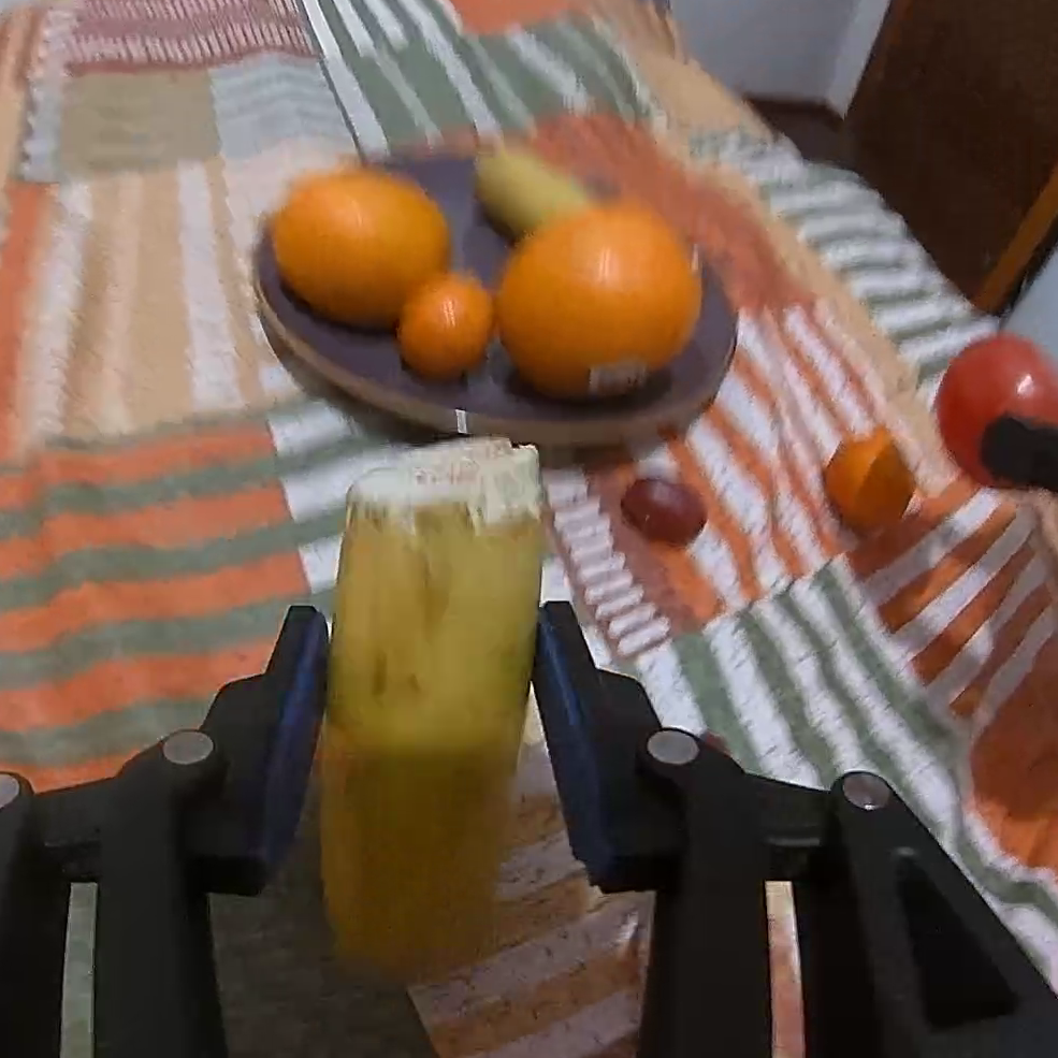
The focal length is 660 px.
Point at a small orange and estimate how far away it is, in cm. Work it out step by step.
Location: (440, 332)
Edges: (428, 377), (462, 274)
Apparent span = √((462 − 428)² + (377 − 274)²) = 108 px
Physical span ≈ 3.5 cm
Distance from the camera = focal length × physical span / apparent span = 660 × 3.5 / 108 = 21.4 cm
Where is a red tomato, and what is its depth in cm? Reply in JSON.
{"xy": [971, 390], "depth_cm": 13.8}
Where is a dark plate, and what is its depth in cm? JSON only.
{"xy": [482, 405], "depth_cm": 20.2}
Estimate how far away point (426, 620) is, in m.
0.100
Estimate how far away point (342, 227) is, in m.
0.205
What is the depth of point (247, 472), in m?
0.202
